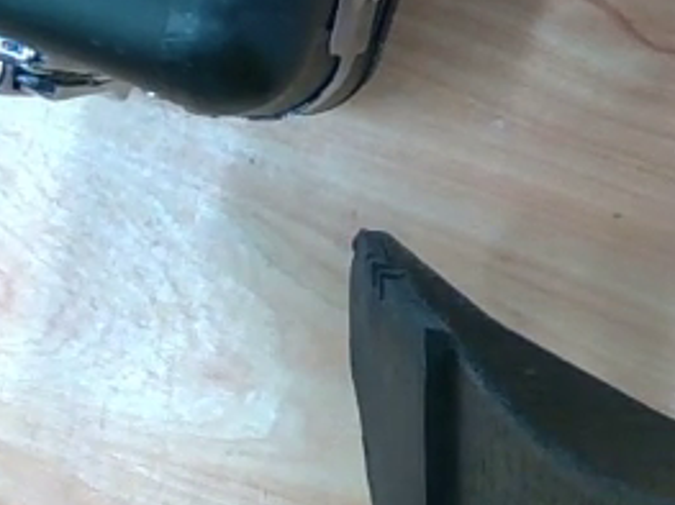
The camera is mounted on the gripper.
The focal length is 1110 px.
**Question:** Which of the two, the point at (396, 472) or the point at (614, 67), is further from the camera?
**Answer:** point at (614, 67)

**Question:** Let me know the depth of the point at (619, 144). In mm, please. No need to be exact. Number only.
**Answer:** 179

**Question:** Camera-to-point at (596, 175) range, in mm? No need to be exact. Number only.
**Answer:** 181

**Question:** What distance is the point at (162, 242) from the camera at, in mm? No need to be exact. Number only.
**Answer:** 200

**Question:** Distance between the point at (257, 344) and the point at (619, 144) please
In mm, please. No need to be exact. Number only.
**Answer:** 69

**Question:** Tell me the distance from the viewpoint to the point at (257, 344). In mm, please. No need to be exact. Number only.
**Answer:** 198

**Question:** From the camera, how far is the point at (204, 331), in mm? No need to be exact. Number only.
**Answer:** 200

